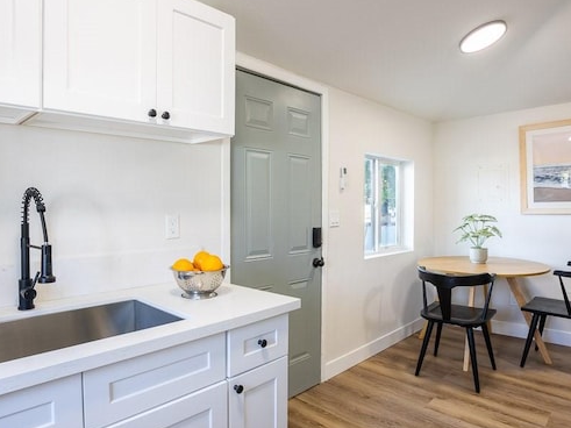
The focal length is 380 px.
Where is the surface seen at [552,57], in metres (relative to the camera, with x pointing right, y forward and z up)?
(1.92, 2.83, 1.13)

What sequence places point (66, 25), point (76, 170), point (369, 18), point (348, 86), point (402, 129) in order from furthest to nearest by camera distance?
point (402, 129) → point (348, 86) → point (369, 18) → point (76, 170) → point (66, 25)

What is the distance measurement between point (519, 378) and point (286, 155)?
2311 mm

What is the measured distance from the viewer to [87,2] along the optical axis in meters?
1.20

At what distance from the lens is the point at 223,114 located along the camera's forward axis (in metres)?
1.61

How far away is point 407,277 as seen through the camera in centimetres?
372

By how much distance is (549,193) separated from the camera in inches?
139

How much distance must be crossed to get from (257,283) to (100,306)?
0.98m

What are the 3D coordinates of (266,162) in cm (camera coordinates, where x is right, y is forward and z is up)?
(-11, 227, 31)

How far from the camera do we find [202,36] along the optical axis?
60.0 inches

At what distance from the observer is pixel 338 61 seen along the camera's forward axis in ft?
8.09

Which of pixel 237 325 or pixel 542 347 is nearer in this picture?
pixel 237 325

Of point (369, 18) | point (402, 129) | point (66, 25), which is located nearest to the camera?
point (66, 25)

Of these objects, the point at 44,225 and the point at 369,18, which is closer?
the point at 44,225

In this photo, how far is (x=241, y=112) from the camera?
6.96ft

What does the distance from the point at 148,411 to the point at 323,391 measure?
1.78m

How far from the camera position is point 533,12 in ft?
7.68

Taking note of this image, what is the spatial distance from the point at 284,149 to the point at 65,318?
1520 millimetres

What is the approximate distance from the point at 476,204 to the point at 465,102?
102 centimetres

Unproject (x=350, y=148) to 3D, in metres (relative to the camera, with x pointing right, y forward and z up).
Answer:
(0.50, 2.96, 0.51)

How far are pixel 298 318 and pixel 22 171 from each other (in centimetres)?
176

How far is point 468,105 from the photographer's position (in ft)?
11.9

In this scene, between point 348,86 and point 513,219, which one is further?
point 513,219
